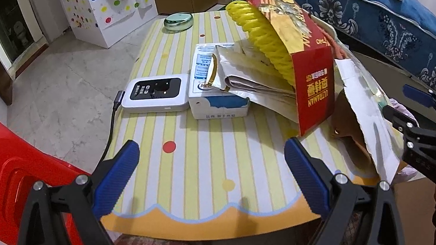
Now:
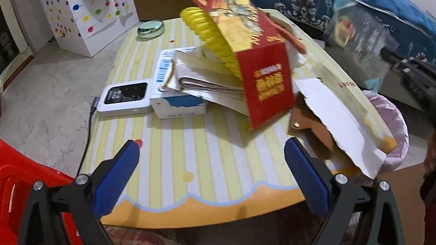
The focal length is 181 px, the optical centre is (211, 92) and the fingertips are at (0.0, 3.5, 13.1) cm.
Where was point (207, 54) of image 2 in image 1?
[245, 51]
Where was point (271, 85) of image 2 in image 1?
[318, 90]
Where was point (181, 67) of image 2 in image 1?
[226, 64]
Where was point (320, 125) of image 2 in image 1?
[359, 133]
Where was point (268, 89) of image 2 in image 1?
[316, 94]
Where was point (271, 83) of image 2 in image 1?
[319, 88]
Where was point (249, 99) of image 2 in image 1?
[299, 104]
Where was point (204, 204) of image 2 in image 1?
[246, 215]
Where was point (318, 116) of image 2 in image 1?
[359, 124]
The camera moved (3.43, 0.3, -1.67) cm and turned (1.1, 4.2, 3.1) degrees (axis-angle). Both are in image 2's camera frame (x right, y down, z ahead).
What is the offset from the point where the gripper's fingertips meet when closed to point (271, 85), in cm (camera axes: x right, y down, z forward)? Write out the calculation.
Match in image 1: (318, 90)
Lens distortion: too large to triangulate
Depth ≈ 19.1 cm
Right of the camera ≈ 6.5 cm
Down from the camera ≈ -0.8 cm
Offset = (right, down, depth) - fingertips = (6.5, -0.8, 19.1) - (0.0, 3.5, 13.1) = (6.5, -4.3, 6.0) cm
Would closing now pinch that exact spot? no
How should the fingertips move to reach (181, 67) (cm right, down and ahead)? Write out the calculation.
Match in image 1: (226, 64)
Lens distortion: small
With the camera's turn undone = (226, 64) rotated by (-1.1, -4.2, -3.1) degrees = (211, 67)
Parallax in x = 211 - 181 = 30 px
Pixels from centre = 211 - 211 = 0 px
Depth = (focal length · move right - pixels from centre · move ahead) / parallax = (181 · 3.43 - 0 · (-1.67)) / 30 = (620.83 - 0) / 30 = 620.83 / 30 = 20.7 cm
Right of the camera = (x - centre x) · depth / focal length = (181 - 211) · 20.7 / 181 = -3.4 cm
Down from the camera = (y - centre y) · depth / focal length = (67 - 92) · 20.7 / 181 = -2.9 cm
Offset = (right, down, depth) - fingertips = (-3.4, -2.9, 20.7) - (0.0, 3.5, 13.1) = (-3.4, -6.4, 7.6) cm
Would closing now pinch that exact spot? no
